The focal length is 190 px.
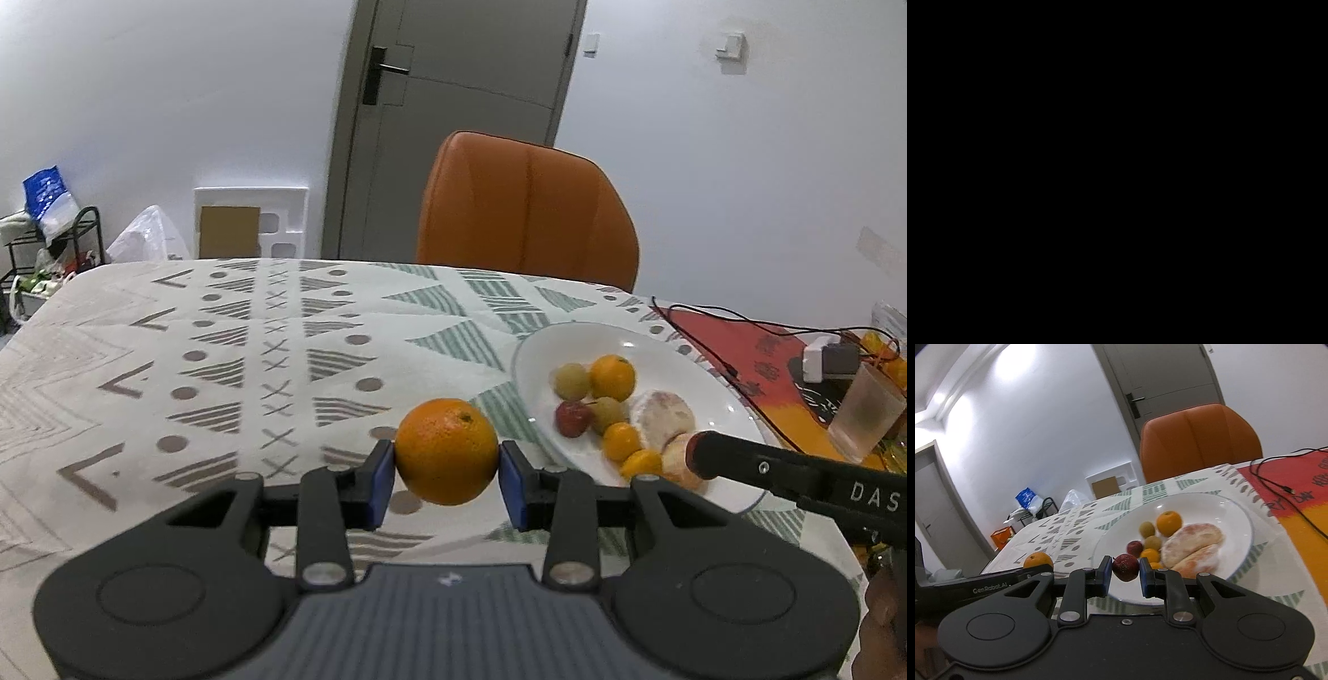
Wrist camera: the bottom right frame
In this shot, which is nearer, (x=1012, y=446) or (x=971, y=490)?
(x=1012, y=446)

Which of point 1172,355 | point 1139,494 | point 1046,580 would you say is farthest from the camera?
point 1172,355

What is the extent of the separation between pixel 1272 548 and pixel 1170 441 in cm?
56.8

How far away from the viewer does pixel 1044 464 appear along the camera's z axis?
175.5 centimetres

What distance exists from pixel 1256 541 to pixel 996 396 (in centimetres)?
233.2

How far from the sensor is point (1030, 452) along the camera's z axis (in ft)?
5.600

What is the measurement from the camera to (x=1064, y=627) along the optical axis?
2.00 inches

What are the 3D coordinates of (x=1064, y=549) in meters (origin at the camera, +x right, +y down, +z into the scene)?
(-0.123, 0.068, 0.361)

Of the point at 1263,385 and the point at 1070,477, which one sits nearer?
the point at 1263,385

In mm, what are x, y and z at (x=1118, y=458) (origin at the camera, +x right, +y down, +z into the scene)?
(-77, -498, 1659)

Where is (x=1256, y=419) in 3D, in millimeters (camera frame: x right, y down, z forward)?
(841, -613, 929)

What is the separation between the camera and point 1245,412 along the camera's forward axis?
103.2 cm

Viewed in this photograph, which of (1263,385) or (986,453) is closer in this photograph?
(1263,385)

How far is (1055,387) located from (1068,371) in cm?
18.0

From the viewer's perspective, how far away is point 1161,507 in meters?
0.309

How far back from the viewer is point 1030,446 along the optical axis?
65.82 inches

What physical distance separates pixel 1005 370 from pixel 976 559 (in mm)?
2440

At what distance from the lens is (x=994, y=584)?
0.126m

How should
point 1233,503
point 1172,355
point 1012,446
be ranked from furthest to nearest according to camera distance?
point 1012,446 → point 1172,355 → point 1233,503

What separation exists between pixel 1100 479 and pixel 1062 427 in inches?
24.13

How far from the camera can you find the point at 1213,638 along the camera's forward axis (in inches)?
1.70

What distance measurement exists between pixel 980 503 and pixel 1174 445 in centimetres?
262.6

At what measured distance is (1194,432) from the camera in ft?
2.171
